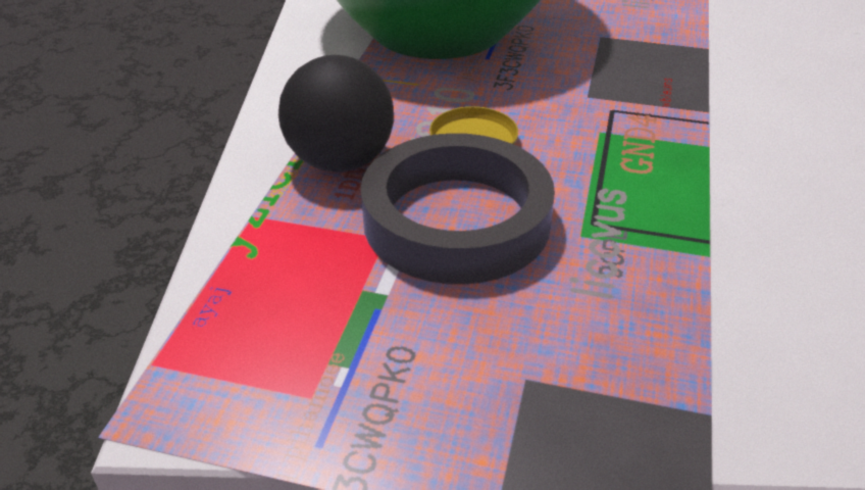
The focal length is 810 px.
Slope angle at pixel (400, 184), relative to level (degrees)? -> 90 deg.
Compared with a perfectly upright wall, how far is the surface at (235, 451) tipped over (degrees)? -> 90 deg.
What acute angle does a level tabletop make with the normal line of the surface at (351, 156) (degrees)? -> 17 deg.
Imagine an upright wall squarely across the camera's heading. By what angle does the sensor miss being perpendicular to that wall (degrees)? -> 50 deg.
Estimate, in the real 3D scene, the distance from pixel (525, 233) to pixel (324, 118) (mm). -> 126 millimeters.
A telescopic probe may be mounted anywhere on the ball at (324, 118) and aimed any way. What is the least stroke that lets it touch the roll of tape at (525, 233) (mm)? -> 6 millimeters.
